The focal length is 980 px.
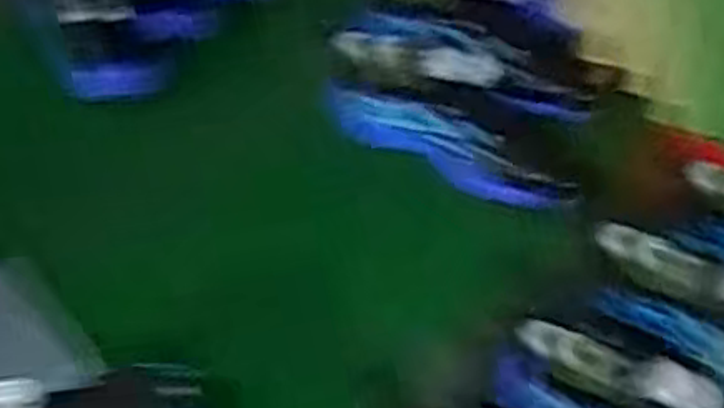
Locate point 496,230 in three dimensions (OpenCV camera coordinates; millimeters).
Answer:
(126, 25, 900)

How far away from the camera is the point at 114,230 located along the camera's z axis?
101.7 centimetres

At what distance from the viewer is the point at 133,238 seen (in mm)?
1009

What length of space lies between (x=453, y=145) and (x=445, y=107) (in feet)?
0.120

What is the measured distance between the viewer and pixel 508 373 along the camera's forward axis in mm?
721

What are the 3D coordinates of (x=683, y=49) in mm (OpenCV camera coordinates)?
(281, -135, 845)

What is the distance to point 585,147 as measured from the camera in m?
0.895

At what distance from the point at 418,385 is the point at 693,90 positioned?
14.13 inches

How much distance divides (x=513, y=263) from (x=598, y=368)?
22.0 cm

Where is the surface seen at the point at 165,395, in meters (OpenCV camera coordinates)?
(-0.151, 0.149, 0.763)

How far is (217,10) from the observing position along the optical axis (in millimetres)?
1003

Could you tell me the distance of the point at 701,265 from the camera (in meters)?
0.693

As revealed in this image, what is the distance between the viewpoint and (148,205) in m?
1.012

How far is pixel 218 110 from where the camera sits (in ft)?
3.294

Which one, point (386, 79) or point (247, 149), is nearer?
point (386, 79)

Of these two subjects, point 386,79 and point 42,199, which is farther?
point 42,199

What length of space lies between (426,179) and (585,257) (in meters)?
0.181

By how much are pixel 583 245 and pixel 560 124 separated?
0.394ft

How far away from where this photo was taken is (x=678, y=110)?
0.873 meters

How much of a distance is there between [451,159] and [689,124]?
0.713 feet

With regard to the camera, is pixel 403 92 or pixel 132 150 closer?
pixel 403 92
